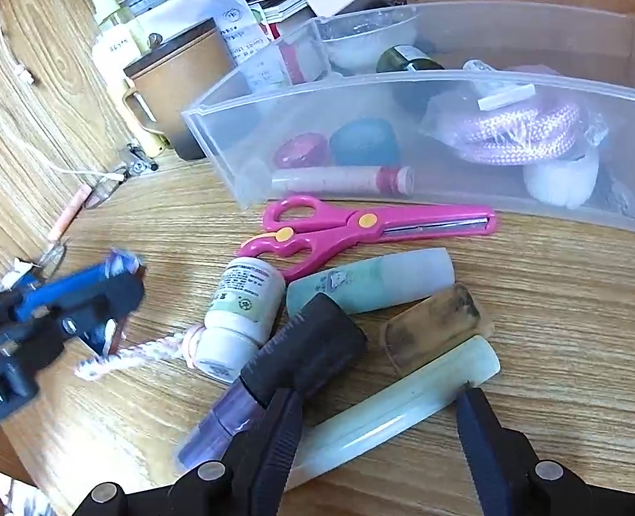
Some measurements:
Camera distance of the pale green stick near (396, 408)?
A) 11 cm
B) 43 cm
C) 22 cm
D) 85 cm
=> A)
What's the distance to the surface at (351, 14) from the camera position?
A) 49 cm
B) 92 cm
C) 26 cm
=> C)
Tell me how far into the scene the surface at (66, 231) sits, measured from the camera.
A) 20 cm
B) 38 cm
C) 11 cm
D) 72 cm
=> B)
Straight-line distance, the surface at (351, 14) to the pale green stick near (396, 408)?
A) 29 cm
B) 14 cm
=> A)
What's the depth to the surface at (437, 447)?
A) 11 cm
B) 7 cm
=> A)
